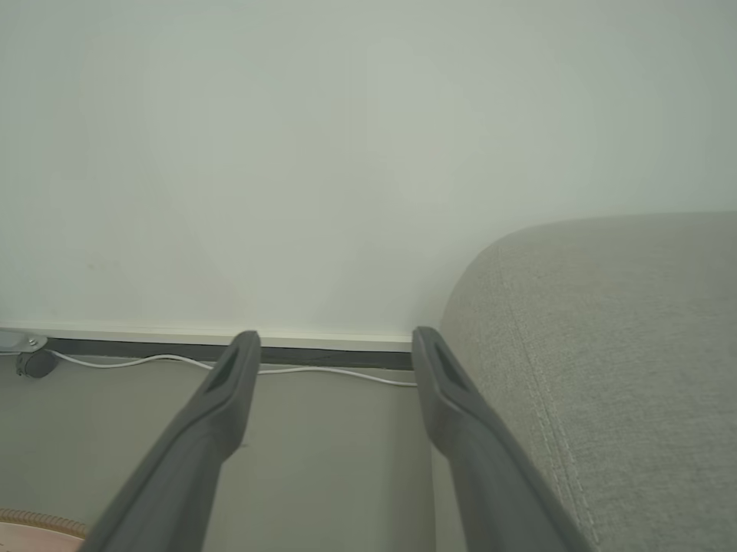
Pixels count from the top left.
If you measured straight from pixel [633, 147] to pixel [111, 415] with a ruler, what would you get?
approx 88.0 centimetres

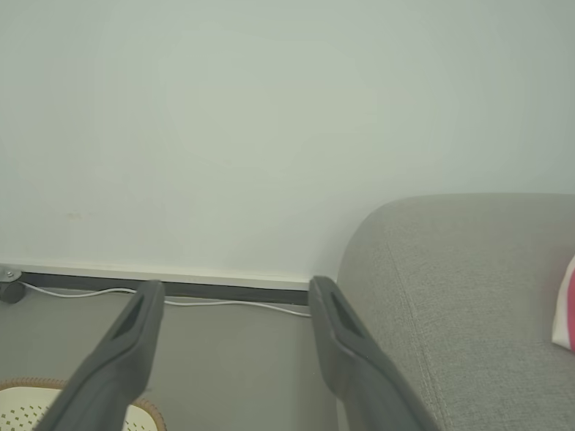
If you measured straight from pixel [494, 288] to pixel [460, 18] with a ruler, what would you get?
approx 41.9 centimetres

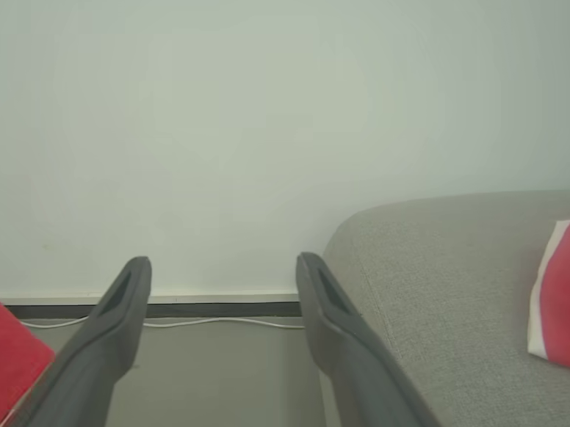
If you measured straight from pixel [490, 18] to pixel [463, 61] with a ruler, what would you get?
approx 6.3 centimetres

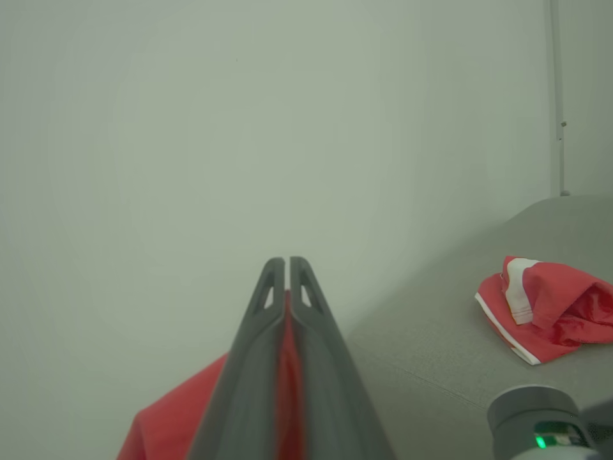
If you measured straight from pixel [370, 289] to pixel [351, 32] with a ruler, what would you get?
approx 65.6 centimetres

